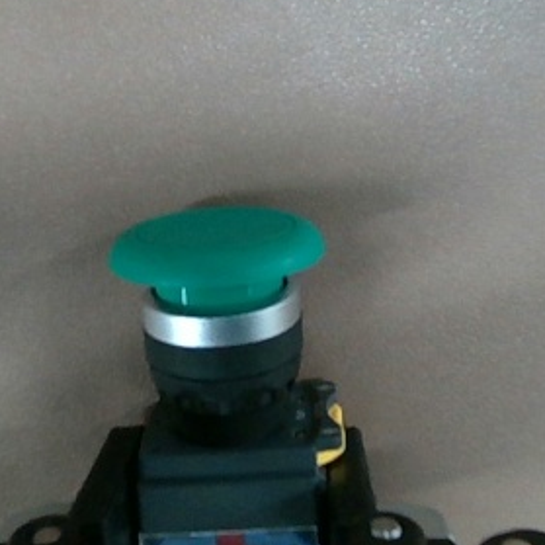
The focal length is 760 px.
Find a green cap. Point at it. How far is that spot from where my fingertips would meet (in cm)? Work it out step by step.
Where the fingertips would meet: pixel (234, 467), depth ≈ 16.4 cm
Green cap: pixel (211, 262), depth ≈ 12.9 cm
Forward = object depth - fingertip depth = 12.9 - 16.4 = -3.5 cm
Right of the fingertips ≈ -0.1 cm
Down from the fingertips ≈ -4.8 cm
Straight-line distance = √(forward² + right² + down²) = √((-3.5)² + (-0.1)² + (-4.8)²) = 5.9 cm
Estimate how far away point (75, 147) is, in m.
0.156
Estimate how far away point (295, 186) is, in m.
0.157
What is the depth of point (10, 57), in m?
0.154
